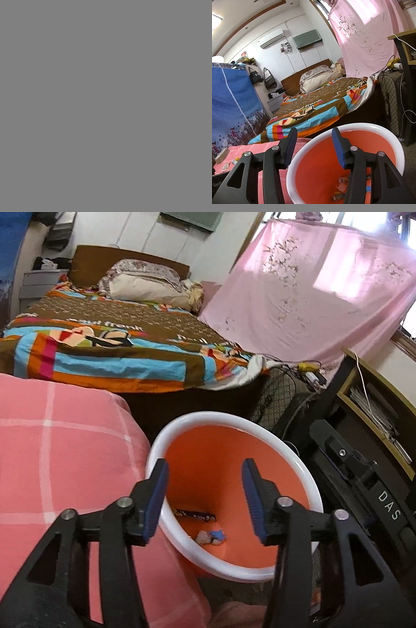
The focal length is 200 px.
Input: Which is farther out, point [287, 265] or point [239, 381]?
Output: point [287, 265]
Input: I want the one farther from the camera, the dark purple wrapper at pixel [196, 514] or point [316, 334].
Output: point [316, 334]
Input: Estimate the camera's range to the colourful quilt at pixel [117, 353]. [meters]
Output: 0.476
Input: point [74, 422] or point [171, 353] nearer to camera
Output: point [74, 422]
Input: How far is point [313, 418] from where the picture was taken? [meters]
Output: 0.605
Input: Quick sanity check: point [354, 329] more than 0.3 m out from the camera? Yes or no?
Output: Yes
